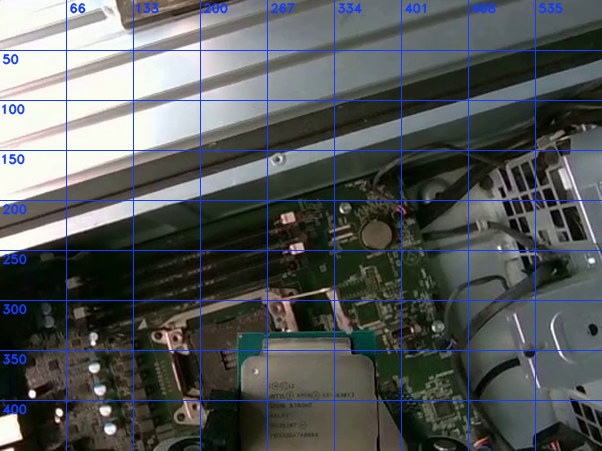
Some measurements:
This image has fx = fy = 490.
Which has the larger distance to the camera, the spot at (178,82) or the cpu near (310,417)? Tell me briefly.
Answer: It would be the spot at (178,82).
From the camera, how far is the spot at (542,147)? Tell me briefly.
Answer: Its depth is about 27.5 centimeters.
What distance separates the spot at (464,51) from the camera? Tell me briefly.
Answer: The depth is 34.4 centimeters.
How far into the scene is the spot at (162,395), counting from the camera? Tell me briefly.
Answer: 32.0 centimeters from the camera.
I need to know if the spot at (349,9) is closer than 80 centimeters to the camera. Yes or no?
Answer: Yes
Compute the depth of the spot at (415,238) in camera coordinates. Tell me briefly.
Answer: It's about 33.3 centimeters away.
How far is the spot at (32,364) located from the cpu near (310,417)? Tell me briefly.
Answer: Close to 25.5 centimeters.
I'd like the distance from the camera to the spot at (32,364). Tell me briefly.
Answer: Approximately 31.9 centimeters.
